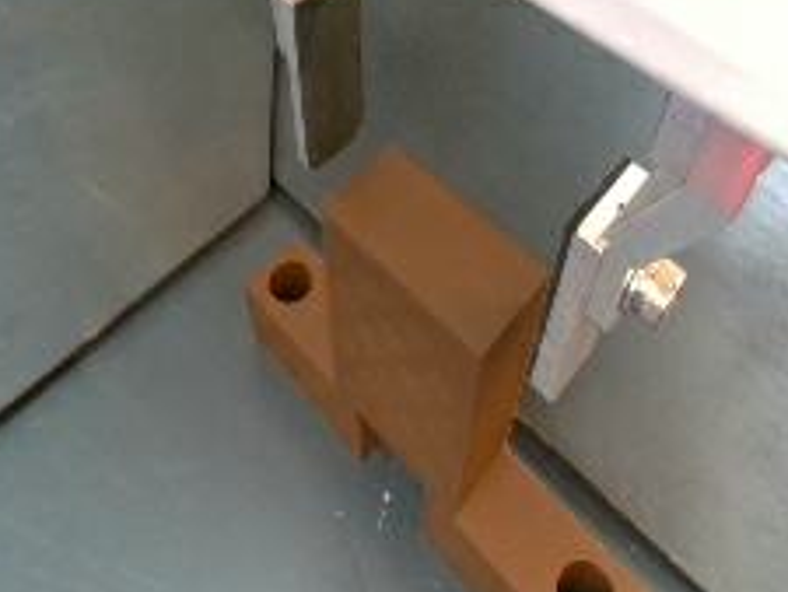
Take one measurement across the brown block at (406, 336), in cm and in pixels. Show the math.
True span ≈ 7.5 cm
Opposite edges: (354, 403), (494, 228)
Span in the image = √((494 − 354)² + (403 − 228)²) = 224 px
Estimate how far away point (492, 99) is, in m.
0.244
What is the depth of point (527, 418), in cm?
23.4
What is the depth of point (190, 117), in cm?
27.4
